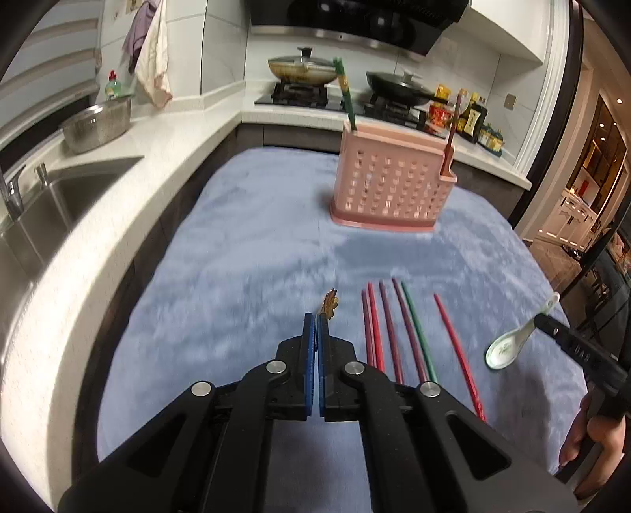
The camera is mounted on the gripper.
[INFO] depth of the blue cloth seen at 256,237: 32.2 centimeters.
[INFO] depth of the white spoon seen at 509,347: 21.6 centimeters.
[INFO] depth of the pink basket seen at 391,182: 31.7 centimeters.
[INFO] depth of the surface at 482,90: 97.7 centimeters.
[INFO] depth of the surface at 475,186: 86.6 centimeters.
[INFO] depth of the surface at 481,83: 94.6 centimeters.
